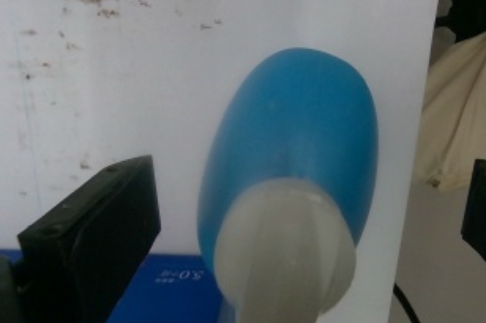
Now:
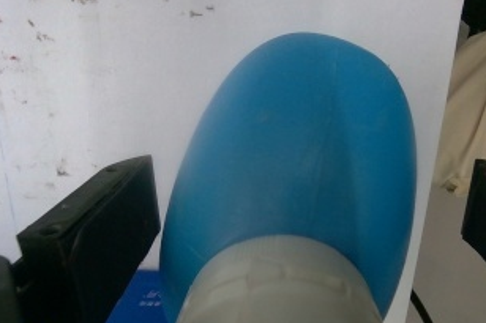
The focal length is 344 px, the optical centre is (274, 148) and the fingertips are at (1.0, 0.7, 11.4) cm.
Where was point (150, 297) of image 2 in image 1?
[164, 275]
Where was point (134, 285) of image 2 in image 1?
[149, 266]
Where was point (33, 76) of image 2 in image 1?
[62, 80]
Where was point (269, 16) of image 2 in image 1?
[269, 29]
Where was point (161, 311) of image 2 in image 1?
[175, 286]
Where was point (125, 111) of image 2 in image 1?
[141, 111]
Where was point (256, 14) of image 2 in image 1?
[258, 28]
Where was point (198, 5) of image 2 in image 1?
[207, 19]
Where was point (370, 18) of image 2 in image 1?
[355, 31]
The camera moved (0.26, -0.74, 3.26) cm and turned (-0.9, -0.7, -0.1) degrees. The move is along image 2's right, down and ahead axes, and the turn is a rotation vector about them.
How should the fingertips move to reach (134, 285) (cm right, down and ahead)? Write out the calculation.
Same point in image 1: (149, 266)
Lens distortion: small
Corrected for the turn = (149, 266) rotated by (0.9, 0.7, 0.1) degrees = (154, 259)
Parallax in y = 259 - 285 = -26 px
Pixels from centre = 259 - 148 = 111 px
Depth = (focal length × move down - pixels from centre × move ahead) / parallax = (344 × (-0.74) - 111 × 3.26) / (-26) = (-254.56 - 361.86) / (-26) = -616.42 / (-26) = 23.7 cm
Right of the camera = (x - centre x) × depth / focal length = (134 - 274) × 23.7 / 344 = -9.6 cm
Down from the camera = (y - centre y) × depth / focal length = (285 - 148) × 23.7 / 344 = 9.4 cm
Offset = (right, down, depth) - fingertips = (-9.6, 9.4, 23.7) - (1.0, 0.7, 11.4) = (-10.6, 8.7, 12.3) cm
Between the fingers? no
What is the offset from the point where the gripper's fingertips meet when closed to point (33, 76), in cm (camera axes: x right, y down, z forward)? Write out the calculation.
Same point in image 1: (62, 80)
Lens distortion: small
Corrected for the turn = (62, 80) rotated by (0.9, 0.7, 0.1) degrees = (67, 75)
Parallax in x = 67 - 33 = 34 px
Pixels from centre = 67 - 274 = -207 px
Depth = (focal length × move right - pixels from centre × move ahead) / parallax = (344 × 0.26 - (-207) × 3.26) / 34 = (89.44 - (-674.82)) / 34 = 764.26 / 34 = 22.5 cm
Right of the camera ≈ -15.9 cm
Down from the camera ≈ -4.8 cm
Offset = (right, down, depth) - fingertips = (-15.9, -4.8, 22.5) - (1.0, 0.7, 11.4) = (-16.9, -5.5, 11.1) cm
Between the fingers? no
